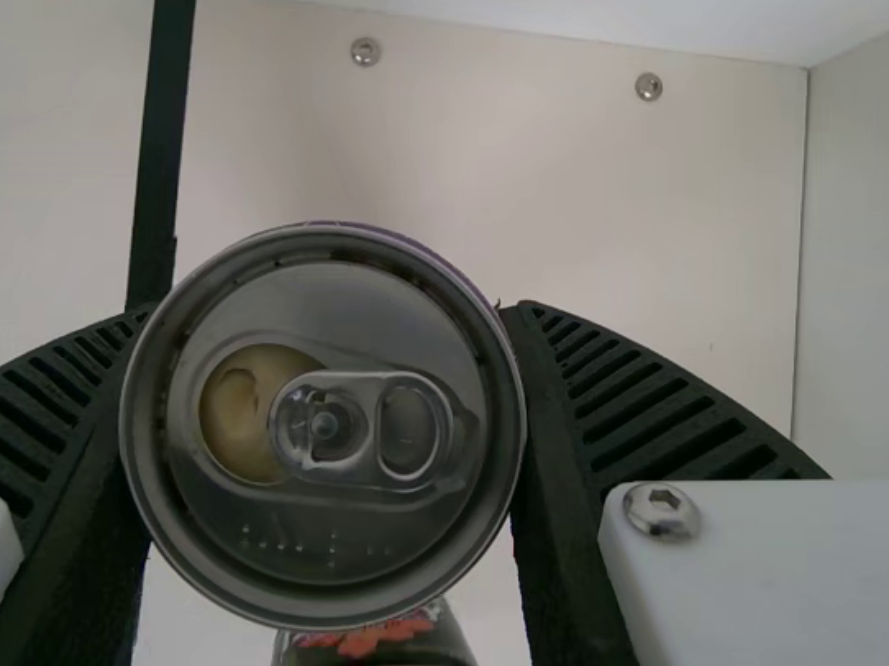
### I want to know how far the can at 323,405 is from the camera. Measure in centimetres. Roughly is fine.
That's 8cm.

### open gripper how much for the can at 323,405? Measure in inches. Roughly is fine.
Close to 2in.

